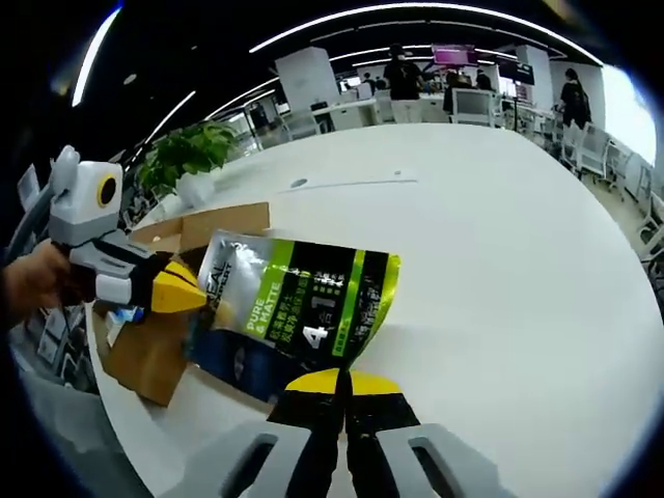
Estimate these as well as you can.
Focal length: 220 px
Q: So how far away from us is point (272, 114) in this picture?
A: 14.6 feet.
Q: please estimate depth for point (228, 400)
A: 0.5 feet.
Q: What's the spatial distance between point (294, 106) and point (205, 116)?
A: 8.5 feet.
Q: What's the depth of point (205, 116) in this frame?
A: 13.4 feet.
